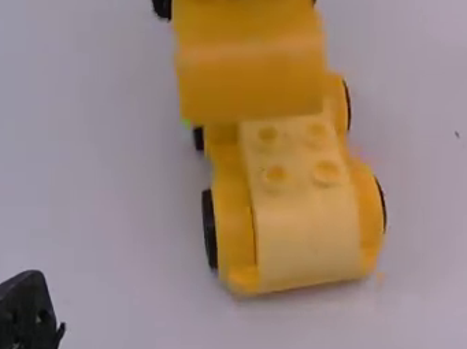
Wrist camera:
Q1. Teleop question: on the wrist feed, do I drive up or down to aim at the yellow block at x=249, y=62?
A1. up

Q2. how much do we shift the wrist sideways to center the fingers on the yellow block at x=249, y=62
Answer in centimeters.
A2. left by 1.4 centimeters

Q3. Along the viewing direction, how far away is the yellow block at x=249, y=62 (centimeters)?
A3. approx. 11.5 centimeters

